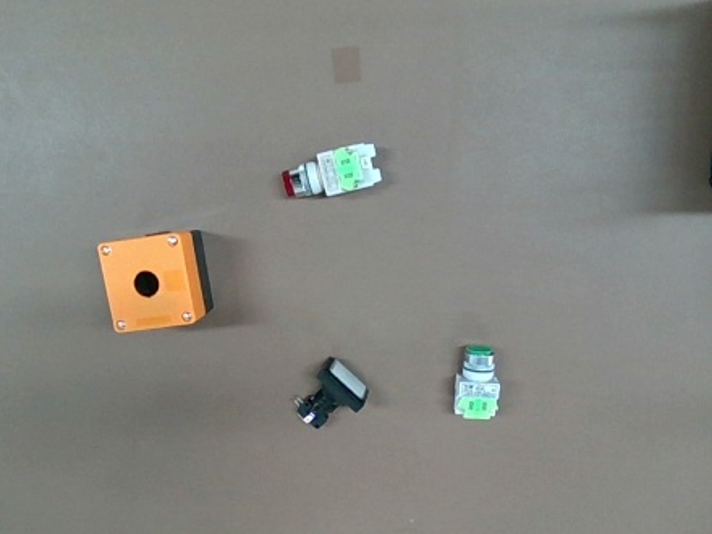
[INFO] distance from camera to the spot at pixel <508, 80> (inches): 21.9
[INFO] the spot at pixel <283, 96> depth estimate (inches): 22.1
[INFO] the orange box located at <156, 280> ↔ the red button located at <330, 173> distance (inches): 6.8
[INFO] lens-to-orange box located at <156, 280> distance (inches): 20.8
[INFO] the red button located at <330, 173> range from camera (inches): 21.3
